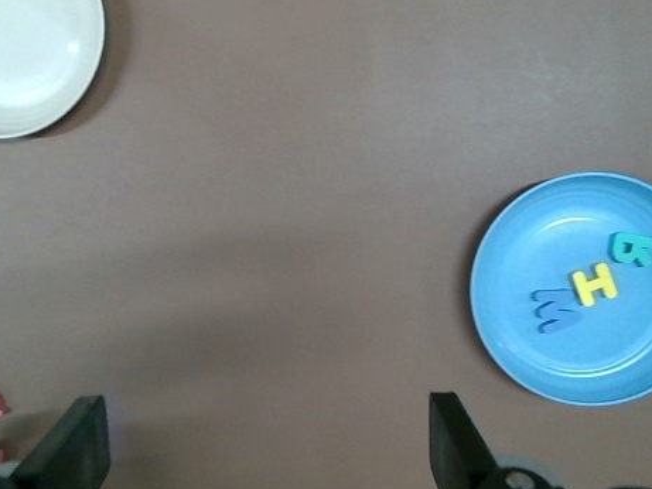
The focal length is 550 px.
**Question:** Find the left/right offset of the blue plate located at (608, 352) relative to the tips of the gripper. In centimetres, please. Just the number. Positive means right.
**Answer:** +27.8

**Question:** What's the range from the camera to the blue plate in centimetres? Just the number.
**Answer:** 47.3

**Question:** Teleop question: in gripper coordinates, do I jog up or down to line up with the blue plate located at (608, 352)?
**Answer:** down

